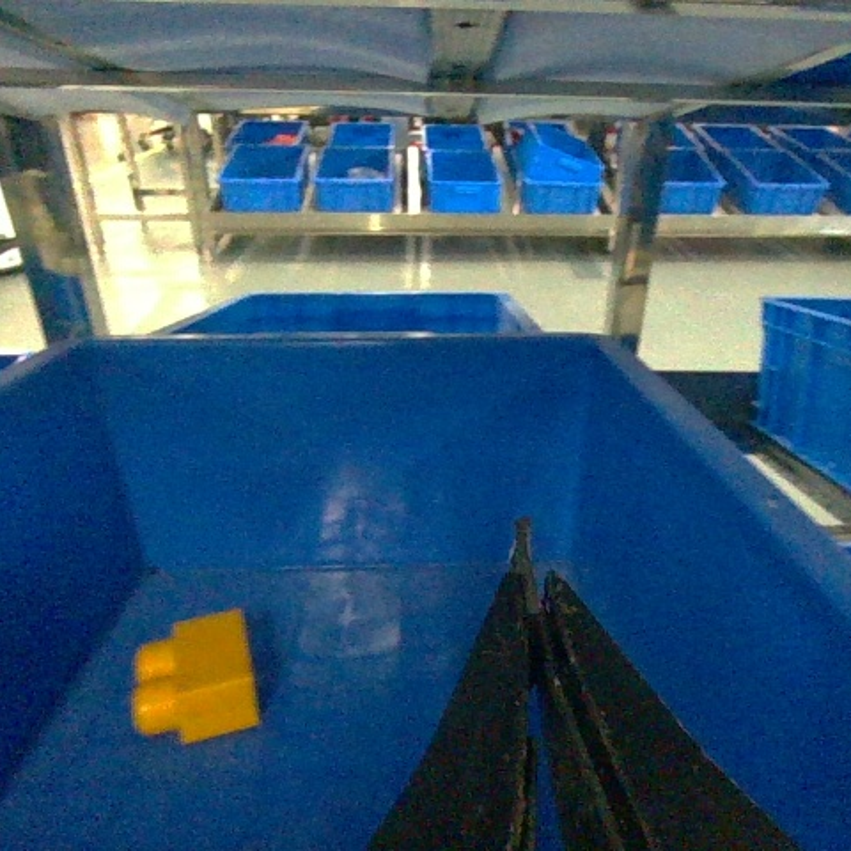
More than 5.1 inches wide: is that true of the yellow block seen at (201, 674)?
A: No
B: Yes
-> A
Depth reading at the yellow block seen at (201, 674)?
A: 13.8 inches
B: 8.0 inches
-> A
